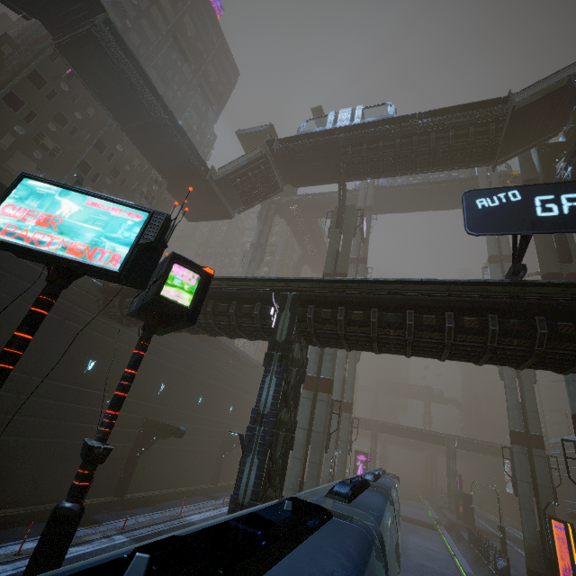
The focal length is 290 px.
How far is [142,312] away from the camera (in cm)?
762

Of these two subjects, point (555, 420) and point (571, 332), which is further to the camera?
point (555, 420)

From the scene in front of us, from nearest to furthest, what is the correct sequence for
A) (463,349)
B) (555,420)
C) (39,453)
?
(463,349), (39,453), (555,420)

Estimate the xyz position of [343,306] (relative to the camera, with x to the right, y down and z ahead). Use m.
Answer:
(2.38, 0.79, 12.38)

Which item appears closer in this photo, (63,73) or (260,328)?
(260,328)

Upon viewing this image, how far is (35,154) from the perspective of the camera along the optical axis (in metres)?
24.3

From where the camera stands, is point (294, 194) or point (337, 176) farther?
point (294, 194)

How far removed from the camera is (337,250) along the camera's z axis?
26.2 metres

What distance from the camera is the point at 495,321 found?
32.9ft

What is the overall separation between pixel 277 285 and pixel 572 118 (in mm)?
28383

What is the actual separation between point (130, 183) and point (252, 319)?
2766cm

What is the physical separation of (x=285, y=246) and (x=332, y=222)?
43.3 meters

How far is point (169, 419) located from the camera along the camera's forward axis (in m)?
24.1

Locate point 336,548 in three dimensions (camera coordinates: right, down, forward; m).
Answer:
(0.95, 5.16, 5.71)

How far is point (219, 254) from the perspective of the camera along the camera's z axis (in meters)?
75.2

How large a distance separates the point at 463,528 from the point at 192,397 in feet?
130

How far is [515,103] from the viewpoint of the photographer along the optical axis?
19.8 metres

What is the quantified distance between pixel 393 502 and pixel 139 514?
51.9ft

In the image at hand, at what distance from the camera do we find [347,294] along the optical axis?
1223 cm

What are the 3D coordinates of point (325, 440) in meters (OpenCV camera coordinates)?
(2.52, 10.28, 19.41)

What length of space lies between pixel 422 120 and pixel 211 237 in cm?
6534

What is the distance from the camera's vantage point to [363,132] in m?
24.3

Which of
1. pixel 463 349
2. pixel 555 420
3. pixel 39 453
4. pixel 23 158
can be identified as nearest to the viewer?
pixel 463 349
